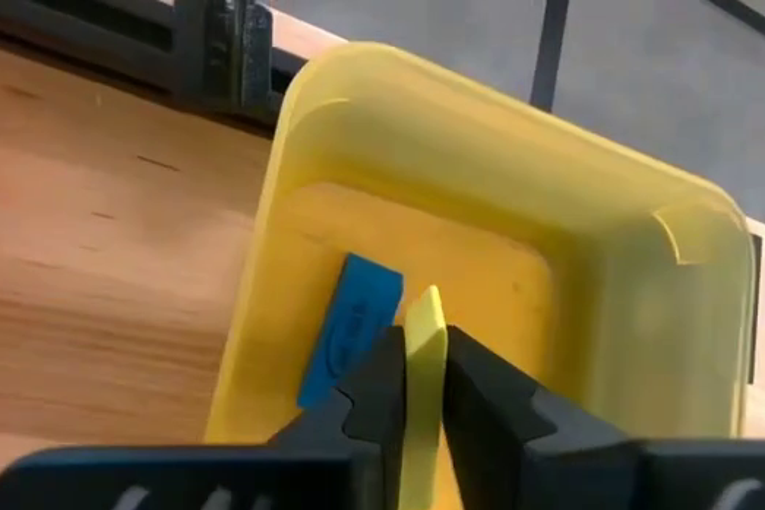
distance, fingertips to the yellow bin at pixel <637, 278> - 9.0 centimetres
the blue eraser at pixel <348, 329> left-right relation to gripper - left
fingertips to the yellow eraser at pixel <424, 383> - 1.5 centimetres
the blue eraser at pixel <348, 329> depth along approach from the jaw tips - 3.7 centimetres
